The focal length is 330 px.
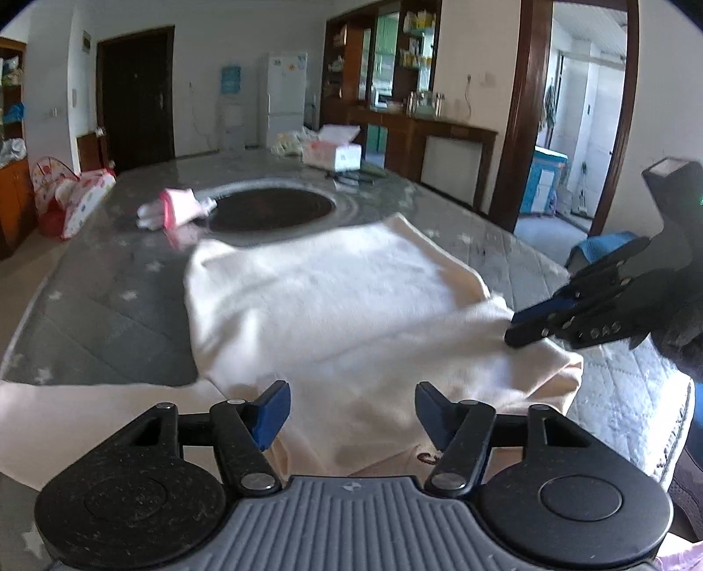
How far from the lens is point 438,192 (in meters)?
2.623

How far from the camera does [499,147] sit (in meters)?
1.923

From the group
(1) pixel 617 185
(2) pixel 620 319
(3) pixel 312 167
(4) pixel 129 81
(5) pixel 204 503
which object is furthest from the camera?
(4) pixel 129 81

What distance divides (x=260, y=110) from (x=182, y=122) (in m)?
1.051

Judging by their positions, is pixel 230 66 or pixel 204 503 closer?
pixel 204 503

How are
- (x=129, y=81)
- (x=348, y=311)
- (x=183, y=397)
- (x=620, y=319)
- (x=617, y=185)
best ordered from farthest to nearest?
(x=129, y=81)
(x=617, y=185)
(x=348, y=311)
(x=183, y=397)
(x=620, y=319)

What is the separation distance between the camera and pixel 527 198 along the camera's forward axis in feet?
8.424

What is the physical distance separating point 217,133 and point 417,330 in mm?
4447

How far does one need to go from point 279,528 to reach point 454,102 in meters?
2.764

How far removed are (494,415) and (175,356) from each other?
22.3 centimetres

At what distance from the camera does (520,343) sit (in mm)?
231

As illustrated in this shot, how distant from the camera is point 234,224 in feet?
1.425

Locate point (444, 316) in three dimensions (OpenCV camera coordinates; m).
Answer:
(0.079, 0.006, 0.278)

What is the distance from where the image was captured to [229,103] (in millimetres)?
3382

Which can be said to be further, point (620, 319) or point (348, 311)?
point (348, 311)

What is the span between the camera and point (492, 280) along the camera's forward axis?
0.354 m

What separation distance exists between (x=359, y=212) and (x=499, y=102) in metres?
2.069

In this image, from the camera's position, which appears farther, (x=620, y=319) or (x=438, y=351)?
(x=438, y=351)

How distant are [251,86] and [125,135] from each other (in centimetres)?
178.0

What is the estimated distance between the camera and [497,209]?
2.140 m

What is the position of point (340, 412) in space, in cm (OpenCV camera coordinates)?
(-0.8, 6.2, 19.1)

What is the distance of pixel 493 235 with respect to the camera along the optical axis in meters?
0.469

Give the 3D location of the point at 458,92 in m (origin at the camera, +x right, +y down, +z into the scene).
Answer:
(0.807, -1.684, 2.032)
